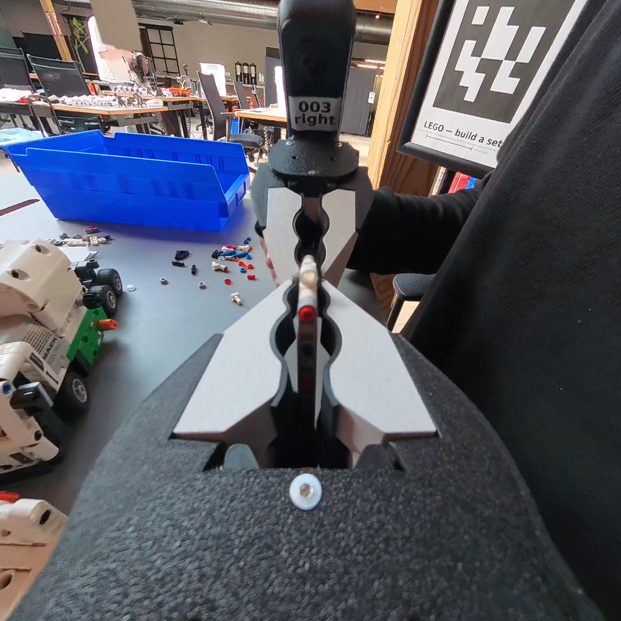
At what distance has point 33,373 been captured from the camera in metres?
0.145

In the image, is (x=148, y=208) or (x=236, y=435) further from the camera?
(x=148, y=208)

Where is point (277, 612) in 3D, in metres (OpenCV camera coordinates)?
(-0.005, 0.043, 0.037)

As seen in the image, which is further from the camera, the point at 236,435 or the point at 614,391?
the point at 614,391

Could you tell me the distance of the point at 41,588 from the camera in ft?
0.138

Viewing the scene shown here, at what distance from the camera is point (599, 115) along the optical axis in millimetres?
146

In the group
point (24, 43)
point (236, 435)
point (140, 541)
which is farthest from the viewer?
point (24, 43)

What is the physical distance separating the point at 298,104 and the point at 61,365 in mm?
239

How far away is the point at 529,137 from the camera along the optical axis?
18.2 cm

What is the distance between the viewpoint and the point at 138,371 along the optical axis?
0.218m

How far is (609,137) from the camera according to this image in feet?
0.460

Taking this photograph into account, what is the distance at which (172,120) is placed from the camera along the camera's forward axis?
3.744 metres

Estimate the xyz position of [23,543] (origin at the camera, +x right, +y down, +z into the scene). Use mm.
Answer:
(-128, 104, 116)

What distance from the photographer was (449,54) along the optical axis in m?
0.469

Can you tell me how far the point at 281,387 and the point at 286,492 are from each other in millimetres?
28

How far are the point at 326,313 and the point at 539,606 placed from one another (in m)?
0.086

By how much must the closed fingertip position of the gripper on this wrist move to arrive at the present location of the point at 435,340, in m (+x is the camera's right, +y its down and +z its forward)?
(0.121, 0.043, 0.099)

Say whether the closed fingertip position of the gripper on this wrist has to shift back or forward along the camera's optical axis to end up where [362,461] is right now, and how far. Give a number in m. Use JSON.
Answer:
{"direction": "back", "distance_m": 0.095}

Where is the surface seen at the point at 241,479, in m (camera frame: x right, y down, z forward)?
(-0.014, 0.033, 0.051)

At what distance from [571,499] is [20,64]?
5677 mm

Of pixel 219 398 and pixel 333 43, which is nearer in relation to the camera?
pixel 219 398

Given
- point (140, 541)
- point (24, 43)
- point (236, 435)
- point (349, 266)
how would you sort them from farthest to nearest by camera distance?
point (24, 43) → point (349, 266) → point (236, 435) → point (140, 541)

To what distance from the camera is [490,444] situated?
0.062m

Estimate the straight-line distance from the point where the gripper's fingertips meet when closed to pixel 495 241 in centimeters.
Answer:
15.5

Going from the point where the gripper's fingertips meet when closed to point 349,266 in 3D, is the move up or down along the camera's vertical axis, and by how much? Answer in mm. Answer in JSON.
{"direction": "up", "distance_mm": 45}

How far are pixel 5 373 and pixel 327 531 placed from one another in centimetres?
17.2

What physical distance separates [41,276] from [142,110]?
3571 millimetres
